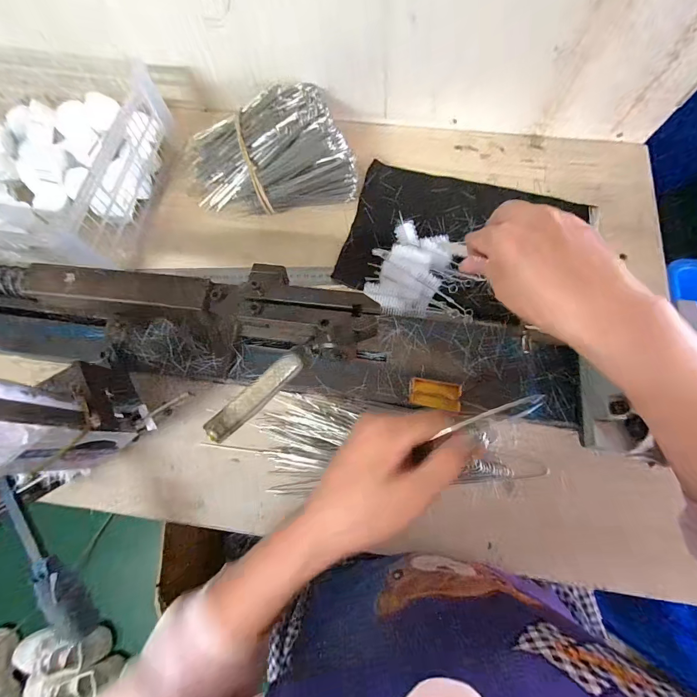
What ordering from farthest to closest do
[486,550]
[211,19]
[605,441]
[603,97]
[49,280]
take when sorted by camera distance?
[603,97] > [211,19] > [486,550] > [605,441] > [49,280]

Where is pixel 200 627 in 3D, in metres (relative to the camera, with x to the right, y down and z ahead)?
(-0.094, 0.177, 0.217)

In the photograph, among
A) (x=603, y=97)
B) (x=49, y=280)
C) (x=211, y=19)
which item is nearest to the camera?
(x=49, y=280)

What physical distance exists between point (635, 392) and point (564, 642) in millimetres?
147

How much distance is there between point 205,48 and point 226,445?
0.516 meters

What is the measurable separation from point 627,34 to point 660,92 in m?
0.104

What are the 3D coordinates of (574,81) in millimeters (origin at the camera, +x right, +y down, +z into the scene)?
(294, -348, 448)

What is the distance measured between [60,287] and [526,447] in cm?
48.7

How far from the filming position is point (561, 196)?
49.2 cm

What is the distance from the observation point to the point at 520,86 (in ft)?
1.520

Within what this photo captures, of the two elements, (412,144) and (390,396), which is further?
(412,144)

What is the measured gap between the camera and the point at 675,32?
38.1 cm

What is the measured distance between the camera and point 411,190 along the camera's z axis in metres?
0.495

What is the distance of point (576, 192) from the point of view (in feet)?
1.605

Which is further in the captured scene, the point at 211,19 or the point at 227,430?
the point at 211,19

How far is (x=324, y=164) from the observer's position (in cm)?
45.8

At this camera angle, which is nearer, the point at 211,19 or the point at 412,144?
the point at 211,19

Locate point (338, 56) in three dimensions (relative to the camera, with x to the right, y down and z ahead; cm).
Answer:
(-1.3, -38.1, 44.8)

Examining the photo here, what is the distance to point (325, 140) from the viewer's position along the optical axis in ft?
1.471

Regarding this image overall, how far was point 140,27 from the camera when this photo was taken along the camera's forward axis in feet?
1.427

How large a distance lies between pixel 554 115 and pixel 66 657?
1604 millimetres

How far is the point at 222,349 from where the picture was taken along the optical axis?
0.382m

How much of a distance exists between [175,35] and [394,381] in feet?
1.712
